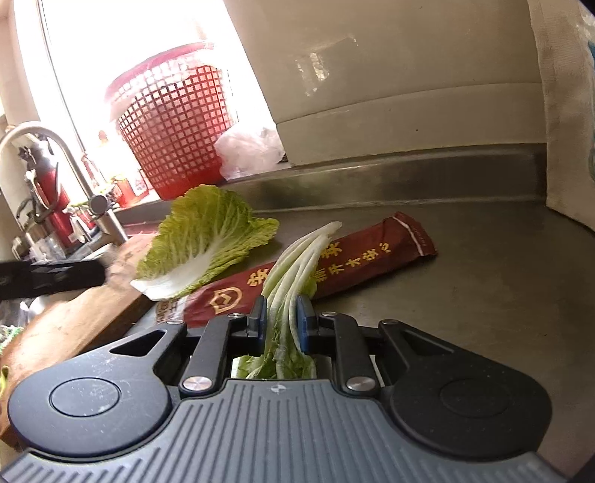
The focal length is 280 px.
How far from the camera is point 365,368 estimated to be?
2.50 inches

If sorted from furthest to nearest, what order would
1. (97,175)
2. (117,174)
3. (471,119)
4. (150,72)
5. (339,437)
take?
1. (97,175)
2. (117,174)
3. (150,72)
4. (471,119)
5. (339,437)

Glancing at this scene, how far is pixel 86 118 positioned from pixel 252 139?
2.809ft

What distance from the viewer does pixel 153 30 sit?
0.428 m

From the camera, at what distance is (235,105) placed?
1.376 ft

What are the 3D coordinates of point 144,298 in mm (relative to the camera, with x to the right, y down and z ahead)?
(-166, 62, 261)

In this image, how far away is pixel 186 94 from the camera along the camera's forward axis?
347mm

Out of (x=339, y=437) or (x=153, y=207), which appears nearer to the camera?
(x=339, y=437)

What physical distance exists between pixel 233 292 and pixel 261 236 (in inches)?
4.50

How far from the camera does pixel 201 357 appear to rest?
0.067 metres

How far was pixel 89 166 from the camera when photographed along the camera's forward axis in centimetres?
87.4

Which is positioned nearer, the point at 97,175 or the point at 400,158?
the point at 400,158

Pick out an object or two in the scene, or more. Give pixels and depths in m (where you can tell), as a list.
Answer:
- brown wrapper (357, 260): 0.201 m
- cabbage stalk (293, 268)
- tabletop (485, 298)
- loose leaf (207, 238): 0.321 m

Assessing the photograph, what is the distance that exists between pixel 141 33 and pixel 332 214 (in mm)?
637

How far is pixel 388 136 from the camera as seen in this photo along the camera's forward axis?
0.882 feet

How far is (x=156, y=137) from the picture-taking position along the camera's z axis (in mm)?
347

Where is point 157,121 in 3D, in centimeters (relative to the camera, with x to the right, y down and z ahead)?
(-20.1, -17.6, 33.5)

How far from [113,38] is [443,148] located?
83.3 centimetres
